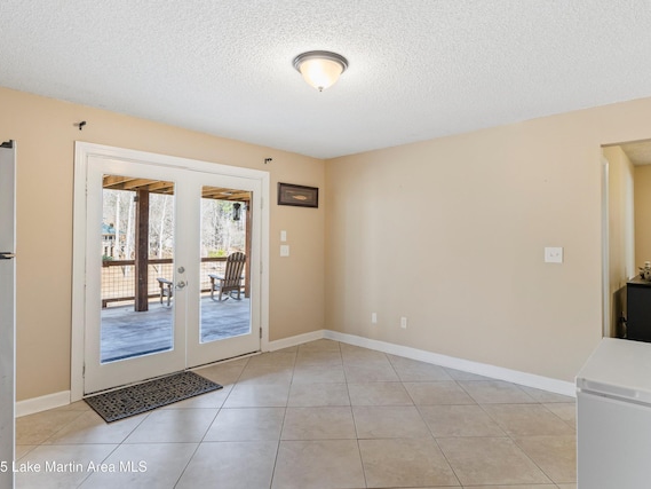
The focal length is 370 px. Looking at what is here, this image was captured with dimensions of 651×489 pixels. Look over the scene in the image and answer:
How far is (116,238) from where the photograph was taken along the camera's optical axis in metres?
3.40

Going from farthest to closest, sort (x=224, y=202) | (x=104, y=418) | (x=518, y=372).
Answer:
(x=224, y=202), (x=518, y=372), (x=104, y=418)

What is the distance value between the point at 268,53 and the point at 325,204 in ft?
9.95

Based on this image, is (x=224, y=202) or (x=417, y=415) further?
(x=224, y=202)

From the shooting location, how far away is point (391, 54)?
7.55 ft

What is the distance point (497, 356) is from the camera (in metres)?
3.69

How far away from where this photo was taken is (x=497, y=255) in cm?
368

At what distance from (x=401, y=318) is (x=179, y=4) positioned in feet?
12.1

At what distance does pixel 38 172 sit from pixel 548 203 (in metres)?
4.30

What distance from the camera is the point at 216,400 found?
3171 millimetres

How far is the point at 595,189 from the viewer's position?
3117 millimetres

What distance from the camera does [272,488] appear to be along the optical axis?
2.05 m

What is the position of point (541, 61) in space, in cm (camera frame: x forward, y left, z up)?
(235, -137, 116)

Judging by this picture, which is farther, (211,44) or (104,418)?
(104,418)

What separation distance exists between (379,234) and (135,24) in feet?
10.8

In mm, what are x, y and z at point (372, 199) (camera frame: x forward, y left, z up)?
(4713, -594, 563)

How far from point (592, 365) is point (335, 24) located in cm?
194

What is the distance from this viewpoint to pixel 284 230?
4760 millimetres

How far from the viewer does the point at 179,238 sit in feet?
12.4

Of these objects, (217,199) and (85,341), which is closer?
(85,341)

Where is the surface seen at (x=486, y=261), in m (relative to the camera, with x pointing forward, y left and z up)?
(3.74, -1.63, -0.17)

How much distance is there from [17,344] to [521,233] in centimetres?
434

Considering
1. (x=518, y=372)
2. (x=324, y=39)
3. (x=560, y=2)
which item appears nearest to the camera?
(x=560, y=2)
